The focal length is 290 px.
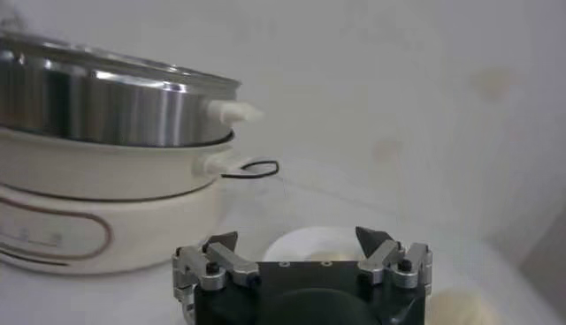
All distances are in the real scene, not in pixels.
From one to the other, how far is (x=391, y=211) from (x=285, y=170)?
25.0cm

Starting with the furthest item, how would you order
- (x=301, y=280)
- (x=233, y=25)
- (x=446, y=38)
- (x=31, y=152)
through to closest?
(x=233, y=25) → (x=446, y=38) → (x=31, y=152) → (x=301, y=280)

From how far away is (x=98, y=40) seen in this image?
774mm

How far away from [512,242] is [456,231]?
9.9 cm

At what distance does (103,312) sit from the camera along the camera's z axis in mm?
253

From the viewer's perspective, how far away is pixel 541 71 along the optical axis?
51.7cm

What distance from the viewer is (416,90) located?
1.899ft

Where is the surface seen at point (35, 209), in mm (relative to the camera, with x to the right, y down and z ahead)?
(-193, 34, 224)

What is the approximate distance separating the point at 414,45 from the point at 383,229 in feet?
1.21

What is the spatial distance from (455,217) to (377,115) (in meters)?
0.26

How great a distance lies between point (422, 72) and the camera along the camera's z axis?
571mm

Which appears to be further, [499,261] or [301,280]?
[499,261]

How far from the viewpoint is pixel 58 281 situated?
26.0 cm

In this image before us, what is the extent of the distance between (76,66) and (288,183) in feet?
1.64

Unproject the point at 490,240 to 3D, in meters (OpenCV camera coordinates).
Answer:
(0.408, 0.150, 0.581)

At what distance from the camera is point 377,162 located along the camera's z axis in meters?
0.62

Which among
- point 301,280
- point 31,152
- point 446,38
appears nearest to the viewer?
point 301,280

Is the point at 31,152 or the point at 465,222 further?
the point at 465,222

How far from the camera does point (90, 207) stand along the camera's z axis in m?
0.23

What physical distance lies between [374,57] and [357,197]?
29.3 cm

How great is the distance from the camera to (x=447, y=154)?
1.905 feet

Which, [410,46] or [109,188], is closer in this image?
[109,188]

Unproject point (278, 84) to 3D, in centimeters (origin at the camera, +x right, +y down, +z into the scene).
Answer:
(-1.8, -18.3, 65.9)
